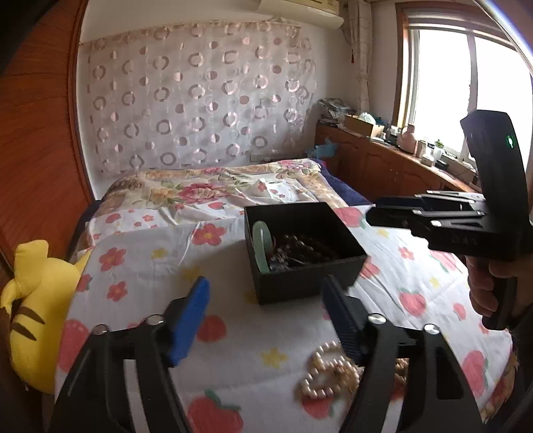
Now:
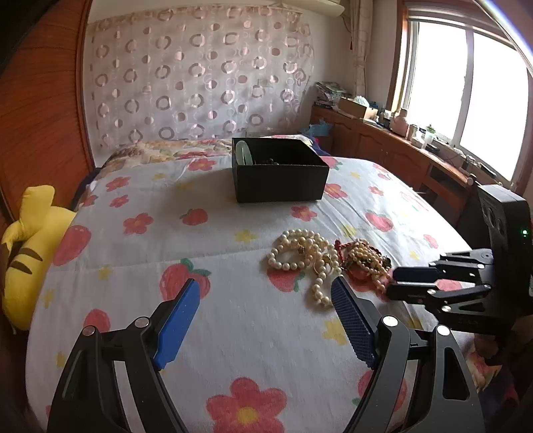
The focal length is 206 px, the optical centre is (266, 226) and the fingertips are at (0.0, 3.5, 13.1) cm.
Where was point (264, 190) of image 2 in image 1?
[290, 291]
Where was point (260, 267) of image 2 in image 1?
[293, 396]
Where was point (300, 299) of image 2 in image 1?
[335, 424]
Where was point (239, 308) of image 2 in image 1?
out of view
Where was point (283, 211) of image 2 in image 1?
[313, 311]
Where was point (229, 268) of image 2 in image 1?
[260, 401]
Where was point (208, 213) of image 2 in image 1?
[226, 323]
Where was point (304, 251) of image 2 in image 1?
[341, 374]
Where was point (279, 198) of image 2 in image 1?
[306, 294]
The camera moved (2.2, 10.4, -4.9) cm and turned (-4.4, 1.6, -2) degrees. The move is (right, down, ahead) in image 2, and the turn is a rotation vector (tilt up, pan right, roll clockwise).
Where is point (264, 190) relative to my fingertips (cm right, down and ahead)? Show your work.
Match in image 1: (290, 291)
Lens distortion: small
Without the rotation = (290, 291) rotated by (4.4, -1.6, 2) degrees = (282, 275)
Shift in y = 275 - 190 = 85 px
Pixels from centre = 275 - 226 = 49 px
Depth = (focal length * move down - pixels from centre * move ahead) / shift = (206 * 10.4 - 49 * (-4.9)) / 85 = (2142.4 - (-240.1)) / 85 = 2382.5 / 85 = 28.0 cm
Right of the camera ≈ -0.3 cm
Down from the camera ≈ -5.1 cm
From the fingertips = (right, down, depth) - fingertips = (-0.3, -5.1, 28.0) - (0.0, 3.5, 13.1) = (-0.3, -8.6, 14.9) cm
Between the fingers? no
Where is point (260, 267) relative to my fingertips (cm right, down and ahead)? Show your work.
Match in image 1: (293, 396)
Lens distortion: too large to triangulate
Depth ≈ 19.9 cm
Right of the camera = (x - centre x) * depth / focal length = (260 - 266) * 19.9 / 206 = -0.6 cm
Down from the camera = (y - centre y) * depth / focal length = (267 - 226) * 19.9 / 206 = 4.0 cm
From the fingertips = (right, down, depth) - fingertips = (-0.6, 4.0, 19.9) - (0.0, 3.5, 13.1) = (-0.6, 0.5, 6.8) cm
Between the fingers? no
